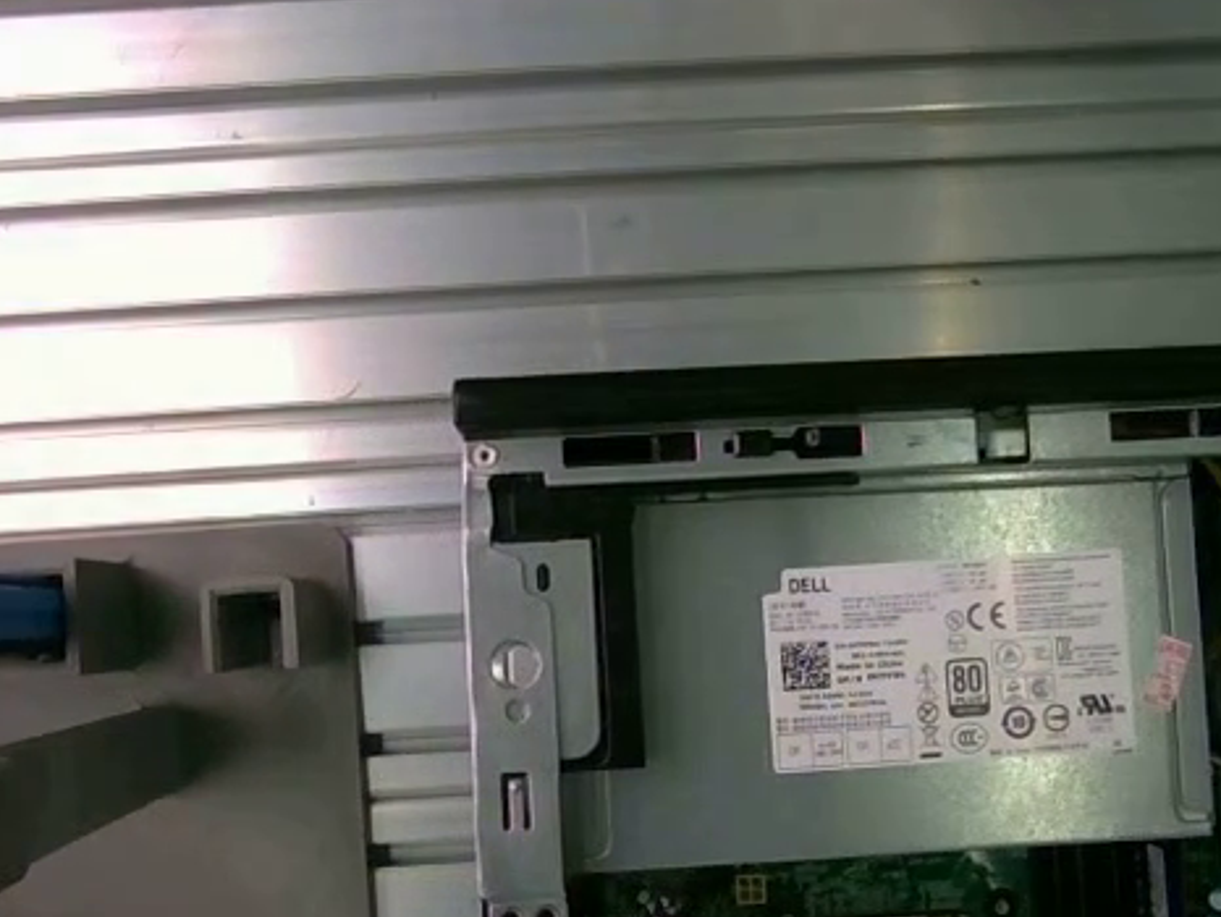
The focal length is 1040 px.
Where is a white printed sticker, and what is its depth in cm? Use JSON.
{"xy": [941, 658], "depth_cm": 21.6}
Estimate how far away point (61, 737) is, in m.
0.280
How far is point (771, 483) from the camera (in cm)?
21.3
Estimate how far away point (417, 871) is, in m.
0.366
